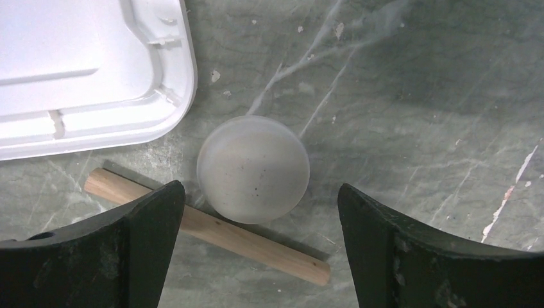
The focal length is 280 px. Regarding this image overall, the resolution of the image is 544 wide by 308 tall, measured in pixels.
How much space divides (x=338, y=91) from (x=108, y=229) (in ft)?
0.399

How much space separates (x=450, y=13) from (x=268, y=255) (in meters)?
0.164

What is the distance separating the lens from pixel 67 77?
0.444 feet

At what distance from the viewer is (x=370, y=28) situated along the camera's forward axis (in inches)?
5.49

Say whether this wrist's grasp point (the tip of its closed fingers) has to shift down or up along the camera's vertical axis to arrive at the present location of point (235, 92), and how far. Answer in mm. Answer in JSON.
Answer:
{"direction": "up", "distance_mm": 51}

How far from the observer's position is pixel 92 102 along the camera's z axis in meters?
0.138

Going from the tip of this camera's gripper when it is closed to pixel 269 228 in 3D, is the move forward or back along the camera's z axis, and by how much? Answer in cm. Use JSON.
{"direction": "forward", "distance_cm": 2.5}

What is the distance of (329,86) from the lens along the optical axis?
148 millimetres

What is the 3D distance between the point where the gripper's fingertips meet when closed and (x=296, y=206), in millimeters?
33

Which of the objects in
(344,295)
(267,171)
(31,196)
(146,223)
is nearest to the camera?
(146,223)

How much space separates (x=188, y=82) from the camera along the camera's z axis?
5.41 inches

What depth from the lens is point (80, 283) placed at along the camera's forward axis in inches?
2.73

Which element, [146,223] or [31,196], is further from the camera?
[31,196]

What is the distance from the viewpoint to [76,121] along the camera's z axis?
143 millimetres

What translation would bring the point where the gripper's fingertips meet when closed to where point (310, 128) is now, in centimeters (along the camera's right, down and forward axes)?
(2.8, -3.3, 0.5)

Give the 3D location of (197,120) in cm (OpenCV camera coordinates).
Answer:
(-4.0, -1.9, 15.0)

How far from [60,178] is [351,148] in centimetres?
16.8

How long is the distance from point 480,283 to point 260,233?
0.443 feet

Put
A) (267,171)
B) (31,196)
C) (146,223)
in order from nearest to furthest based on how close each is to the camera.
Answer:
(146,223) → (267,171) → (31,196)

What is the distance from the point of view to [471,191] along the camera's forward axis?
172 millimetres

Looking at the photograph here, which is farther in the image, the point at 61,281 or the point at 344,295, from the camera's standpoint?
the point at 344,295

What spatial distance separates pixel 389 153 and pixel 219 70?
106 mm

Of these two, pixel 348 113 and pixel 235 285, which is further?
pixel 235 285

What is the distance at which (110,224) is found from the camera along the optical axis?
86 millimetres

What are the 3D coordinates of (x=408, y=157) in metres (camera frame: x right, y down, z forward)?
(0.081, 0.001, 0.163)

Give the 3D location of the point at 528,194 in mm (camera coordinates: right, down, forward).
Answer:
(164, 25, 175)

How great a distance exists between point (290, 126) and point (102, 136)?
0.327ft
